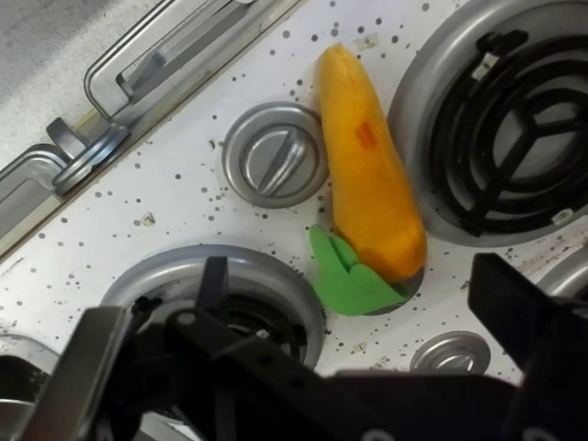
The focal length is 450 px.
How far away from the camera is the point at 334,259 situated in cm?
22.6

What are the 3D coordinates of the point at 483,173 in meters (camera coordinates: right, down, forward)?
(0.092, -0.023, 0.223)

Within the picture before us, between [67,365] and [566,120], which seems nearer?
[67,365]

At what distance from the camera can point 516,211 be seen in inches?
9.20

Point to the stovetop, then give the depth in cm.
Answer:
(262, 225), 23.9 cm

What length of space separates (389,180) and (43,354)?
218 mm

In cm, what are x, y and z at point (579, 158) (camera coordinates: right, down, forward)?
(13.4, -2.9, 21.8)

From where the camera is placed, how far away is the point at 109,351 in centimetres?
9.4

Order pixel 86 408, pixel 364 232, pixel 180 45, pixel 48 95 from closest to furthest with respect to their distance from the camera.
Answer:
pixel 86 408 < pixel 364 232 < pixel 180 45 < pixel 48 95

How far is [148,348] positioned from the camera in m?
0.11

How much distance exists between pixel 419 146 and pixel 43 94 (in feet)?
2.35

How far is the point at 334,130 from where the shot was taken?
7.77 inches

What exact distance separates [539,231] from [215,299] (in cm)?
19.7

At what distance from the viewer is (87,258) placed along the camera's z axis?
0.766ft

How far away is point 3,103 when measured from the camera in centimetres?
71.9

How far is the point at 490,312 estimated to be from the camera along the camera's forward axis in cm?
14.2

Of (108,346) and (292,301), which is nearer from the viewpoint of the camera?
(108,346)

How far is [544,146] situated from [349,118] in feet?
0.32
